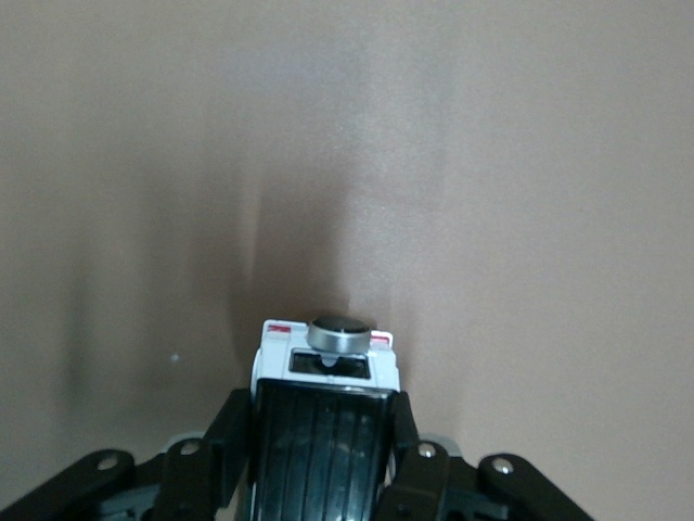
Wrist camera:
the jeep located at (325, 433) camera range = 5 inches
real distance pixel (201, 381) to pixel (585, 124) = 7 inches
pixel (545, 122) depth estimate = 7 inches
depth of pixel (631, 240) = 7 inches
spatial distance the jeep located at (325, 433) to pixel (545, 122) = 6 inches
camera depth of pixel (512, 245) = 7 inches
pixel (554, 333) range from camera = 7 inches
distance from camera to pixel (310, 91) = 6 inches
